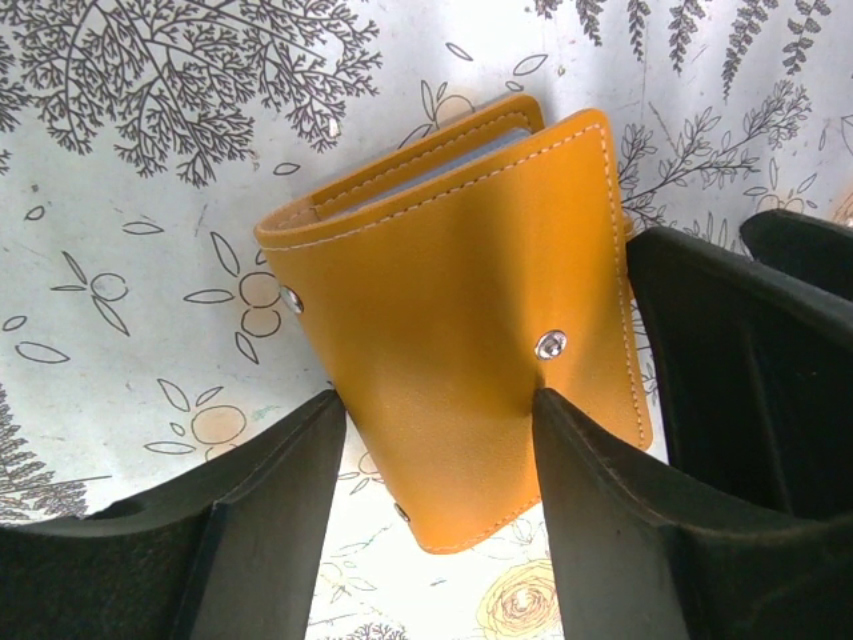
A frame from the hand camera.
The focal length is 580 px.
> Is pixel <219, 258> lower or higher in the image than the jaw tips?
Higher.
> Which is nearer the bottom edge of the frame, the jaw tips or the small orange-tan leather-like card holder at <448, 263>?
The jaw tips.
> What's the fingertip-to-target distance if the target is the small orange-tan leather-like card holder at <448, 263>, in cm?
4.5 centimeters.
